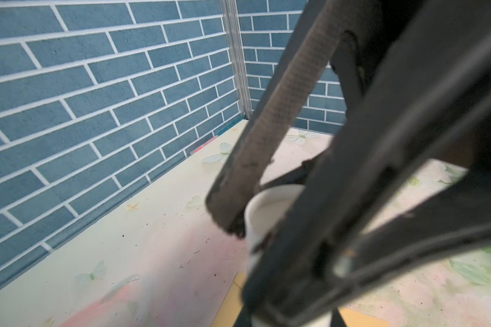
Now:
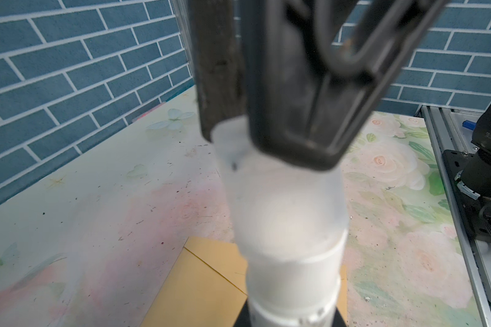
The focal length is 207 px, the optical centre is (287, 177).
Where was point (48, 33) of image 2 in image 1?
[139, 88]
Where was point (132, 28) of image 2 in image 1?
[198, 77]
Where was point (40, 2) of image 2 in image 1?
[137, 66]
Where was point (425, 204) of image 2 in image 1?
[476, 262]
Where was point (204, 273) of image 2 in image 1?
hidden
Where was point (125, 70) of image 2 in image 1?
[189, 111]
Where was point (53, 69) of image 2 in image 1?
[139, 115]
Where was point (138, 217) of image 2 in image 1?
[195, 247]
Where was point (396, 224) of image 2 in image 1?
[443, 282]
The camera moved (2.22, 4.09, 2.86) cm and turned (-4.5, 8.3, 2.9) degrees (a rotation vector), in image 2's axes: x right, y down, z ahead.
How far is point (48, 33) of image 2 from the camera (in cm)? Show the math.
In image 1: (139, 88)
Lens distortion: small, but non-square pixels can throw off triangulation
Estimated depth ~ 38.2 cm
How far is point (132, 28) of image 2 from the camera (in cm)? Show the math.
In image 1: (198, 77)
Lens distortion: small, but non-square pixels can throw off triangulation
Estimated depth ~ 51.3 cm
